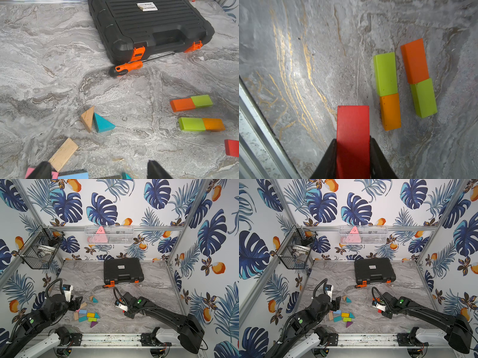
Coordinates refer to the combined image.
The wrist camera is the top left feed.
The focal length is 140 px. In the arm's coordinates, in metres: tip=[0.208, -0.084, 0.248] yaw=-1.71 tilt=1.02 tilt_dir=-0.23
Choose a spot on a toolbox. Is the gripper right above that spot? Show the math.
Toolbox: at (149, 24)
Going straight down, the gripper lands at: (84, 176)
Gap right in the image ≈ 0.178 m
Gap up in the image ≈ 0.378 m
Image right, in the arm's axes = (cos(yaw), sin(yaw)) = (cos(-1.71), sin(-1.71)) = (-0.139, -0.990)
Image up, in the arm's axes = (-sin(yaw), cos(yaw)) = (0.990, -0.139)
Move = gap right * image right + gap up * image up = 0.178 * (-0.139, -0.990) + 0.378 * (0.990, -0.139) = (0.349, -0.229) m
Target = tip + move = (0.208, -0.084) + (0.349, -0.229) = (0.557, -0.313) m
Length of the move = sqrt(0.349^2 + (-0.229)^2) = 0.417 m
Lined up (within 0.02 m)? 0.417 >= 0.02, so no
